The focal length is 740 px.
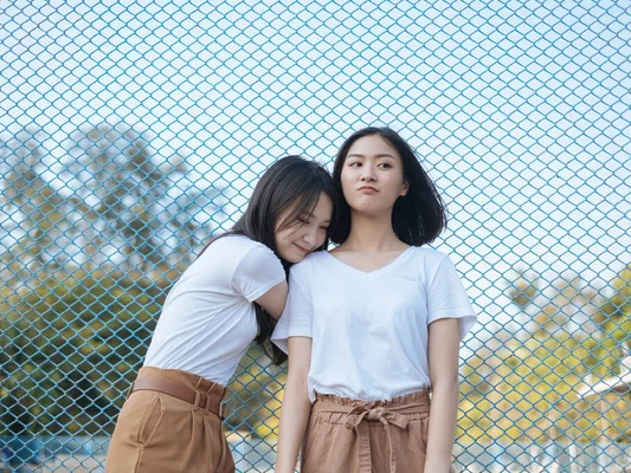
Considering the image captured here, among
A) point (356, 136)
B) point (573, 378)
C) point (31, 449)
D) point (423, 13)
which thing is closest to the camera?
point (356, 136)

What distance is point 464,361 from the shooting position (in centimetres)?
322

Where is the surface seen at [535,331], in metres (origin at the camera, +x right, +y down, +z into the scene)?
(1.01, 0.44, 3.38)

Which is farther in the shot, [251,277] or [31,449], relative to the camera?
[31,449]

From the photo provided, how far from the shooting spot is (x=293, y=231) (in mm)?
2476

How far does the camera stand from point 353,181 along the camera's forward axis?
98.8 inches

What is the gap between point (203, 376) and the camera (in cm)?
230

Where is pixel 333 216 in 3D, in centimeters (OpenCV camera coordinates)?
(6, -7, 260)

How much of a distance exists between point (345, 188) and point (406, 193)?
251mm

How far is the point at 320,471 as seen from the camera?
88.8 inches

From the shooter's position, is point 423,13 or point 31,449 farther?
point 31,449

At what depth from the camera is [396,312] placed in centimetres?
231

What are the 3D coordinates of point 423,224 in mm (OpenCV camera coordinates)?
(402, -46, 2752)

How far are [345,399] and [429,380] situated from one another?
27 centimetres

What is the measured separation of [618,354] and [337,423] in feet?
4.64

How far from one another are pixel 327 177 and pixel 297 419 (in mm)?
822

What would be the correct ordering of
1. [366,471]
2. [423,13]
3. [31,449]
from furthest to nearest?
[31,449], [423,13], [366,471]

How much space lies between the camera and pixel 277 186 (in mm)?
2484

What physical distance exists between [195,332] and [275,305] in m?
0.27

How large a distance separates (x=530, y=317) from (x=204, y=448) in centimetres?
160

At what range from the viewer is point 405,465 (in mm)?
2216

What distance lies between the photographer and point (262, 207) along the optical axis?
8.11 ft
